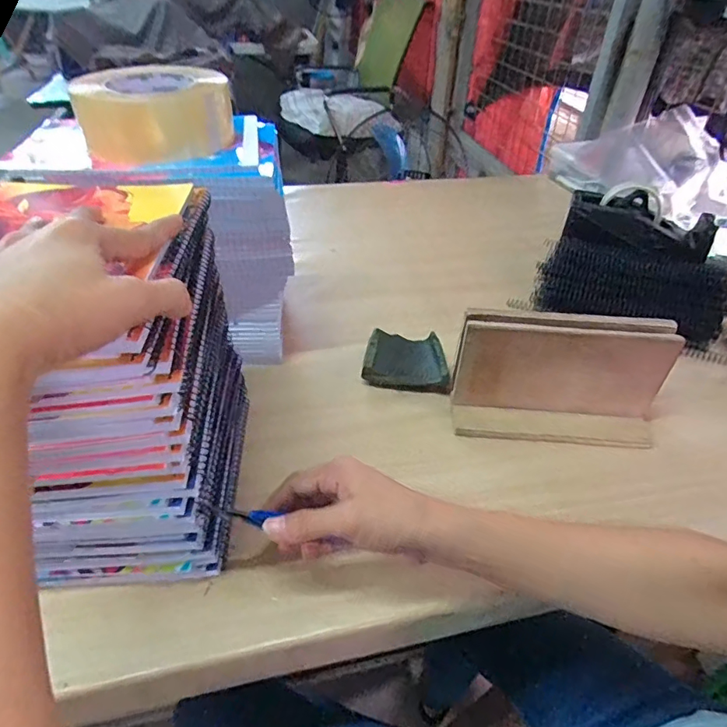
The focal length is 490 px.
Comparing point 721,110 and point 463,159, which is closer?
point 721,110

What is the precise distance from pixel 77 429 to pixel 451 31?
88.29 inches

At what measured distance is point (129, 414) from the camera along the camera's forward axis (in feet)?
0.864

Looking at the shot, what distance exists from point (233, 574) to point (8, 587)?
24.5 cm

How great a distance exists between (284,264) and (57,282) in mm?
293

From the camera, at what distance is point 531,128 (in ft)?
5.146

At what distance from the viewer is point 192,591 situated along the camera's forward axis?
0.364 m

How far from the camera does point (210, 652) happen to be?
13.14 inches

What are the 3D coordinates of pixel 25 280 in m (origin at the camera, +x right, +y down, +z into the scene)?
(-0.135, -0.033, 0.195)

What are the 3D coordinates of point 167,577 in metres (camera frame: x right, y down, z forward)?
(-0.145, 0.158, 0.360)

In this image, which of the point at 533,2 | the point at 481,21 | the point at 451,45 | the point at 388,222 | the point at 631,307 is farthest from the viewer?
the point at 451,45

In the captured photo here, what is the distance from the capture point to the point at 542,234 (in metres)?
0.866

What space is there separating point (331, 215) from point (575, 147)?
0.564 m

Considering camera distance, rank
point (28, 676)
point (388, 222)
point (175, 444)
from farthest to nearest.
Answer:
1. point (388, 222)
2. point (175, 444)
3. point (28, 676)

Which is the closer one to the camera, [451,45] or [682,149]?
[682,149]

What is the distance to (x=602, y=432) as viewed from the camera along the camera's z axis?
19.42 inches

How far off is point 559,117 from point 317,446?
1301 mm

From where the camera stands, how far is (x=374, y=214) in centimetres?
87.7

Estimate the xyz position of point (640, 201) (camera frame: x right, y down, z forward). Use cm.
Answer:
(42.6, -25.0, 74.8)

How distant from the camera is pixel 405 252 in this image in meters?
0.788

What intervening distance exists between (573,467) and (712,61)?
1.212m

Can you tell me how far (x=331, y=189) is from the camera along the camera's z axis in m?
0.959

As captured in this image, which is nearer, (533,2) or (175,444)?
(175,444)
